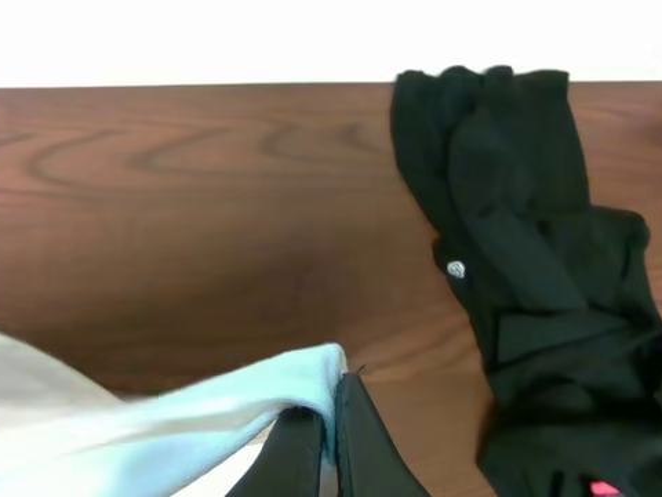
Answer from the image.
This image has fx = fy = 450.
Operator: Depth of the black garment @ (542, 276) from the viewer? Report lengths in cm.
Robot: Roughly 40.0 cm.
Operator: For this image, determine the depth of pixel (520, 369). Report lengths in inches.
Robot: Approximately 15.3 in.
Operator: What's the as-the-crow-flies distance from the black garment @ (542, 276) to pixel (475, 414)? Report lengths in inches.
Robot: Roughly 5.4 in.
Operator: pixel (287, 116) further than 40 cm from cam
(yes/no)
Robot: Yes.
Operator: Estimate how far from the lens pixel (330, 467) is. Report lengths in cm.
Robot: It's 8.2 cm away.
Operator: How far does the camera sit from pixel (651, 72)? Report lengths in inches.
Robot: About 23.1 in.
